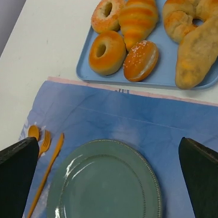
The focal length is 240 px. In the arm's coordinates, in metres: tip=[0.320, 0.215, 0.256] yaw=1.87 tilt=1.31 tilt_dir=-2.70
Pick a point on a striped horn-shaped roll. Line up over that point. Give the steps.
Striped horn-shaped roll: at (137, 14)
Where the gripper would land: (189, 182)
Offset right in the picture ≈ -0.046 m
Offset up in the picture ≈ 0.313 m
Picture right, in the arm's axes = (cos(yaw), sin(yaw)) = (cos(1.87), sin(1.87)) = (-0.295, 0.956)
Picture up, in the arm's axes = (-sin(yaw), cos(yaw)) = (-0.956, -0.295)
Move = offset right × picture right + offset up × picture up = -0.046 × (-0.295, 0.956) + 0.313 × (-0.956, -0.295) = (-0.286, -0.136) m
Target = tip + move = (0.320, 0.215) + (-0.286, -0.136) = (0.034, 0.079) m
Length of the move = √((-0.286)² + (-0.136)²) = 0.317 m
Lined up already (within 0.02 m)? 0.317 ≥ 0.02, so no
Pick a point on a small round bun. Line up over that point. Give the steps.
Small round bun: at (140, 60)
Where the gripper would land: (189, 182)
Offset right in the picture ≈ -0.047 m
Offset up in the picture ≈ 0.209 m
Picture right, in the arm's axes = (cos(yaw), sin(yaw)) = (cos(1.87), sin(1.87)) = (-0.295, 0.956)
Picture up, in the arm's axes = (-sin(yaw), cos(yaw)) = (-0.956, -0.295)
Move = offset right × picture right + offset up × picture up = -0.047 × (-0.295, 0.956) + 0.209 × (-0.956, -0.295) = (-0.186, -0.107) m
Target = tip + move = (0.320, 0.215) + (-0.186, -0.107) = (0.134, 0.108) m
Length of the move = √((-0.186)² + (-0.107)²) = 0.215 m
Lined up already (within 0.02 m)? 0.215 ≥ 0.02, so no
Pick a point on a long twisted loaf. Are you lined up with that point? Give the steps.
Long twisted loaf: at (200, 49)
Where the gripper would land: (189, 182)
Offset right in the picture ≈ 0.053 m
Offset up in the picture ≈ 0.194 m
Picture right, in the arm's axes = (cos(yaw), sin(yaw)) = (cos(1.87), sin(1.87)) = (-0.295, 0.956)
Picture up, in the arm's axes = (-sin(yaw), cos(yaw)) = (-0.956, -0.295)
Move = offset right × picture right + offset up × picture up = 0.053 × (-0.295, 0.956) + 0.194 × (-0.956, -0.295) = (-0.201, -0.007) m
Target = tip + move = (0.320, 0.215) + (-0.201, -0.007) = (0.119, 0.208) m
Length of the move = √((-0.201)² + (-0.007)²) = 0.201 m
Lined up (within 0.02 m)? 0.201 ≥ 0.02, so no
